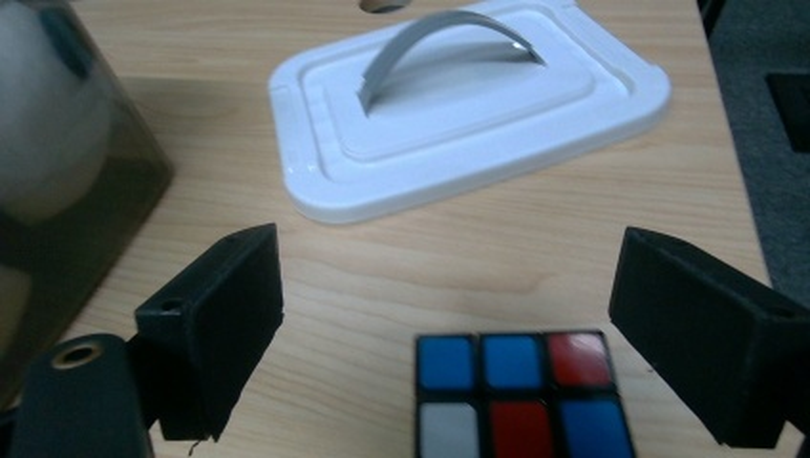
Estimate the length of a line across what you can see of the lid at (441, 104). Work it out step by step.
Physical size ≈ 23.5 cm
Edges: (280, 151), (629, 51)
Apparent size = √((629 - 280)² + (151 - 51)²) = 363 px
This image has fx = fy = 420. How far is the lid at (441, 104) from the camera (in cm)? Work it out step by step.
Depth = focal length · physical size / apparent size = 420 · 23.5 / 363 = 27.2 cm
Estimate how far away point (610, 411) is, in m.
0.108
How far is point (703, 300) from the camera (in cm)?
6.7
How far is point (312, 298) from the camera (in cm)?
20.3
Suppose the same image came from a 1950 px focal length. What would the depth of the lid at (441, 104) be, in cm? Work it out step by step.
Depth = focal length · physical size / apparent size = 1950 · 23.5 / 363 = 126.2 cm
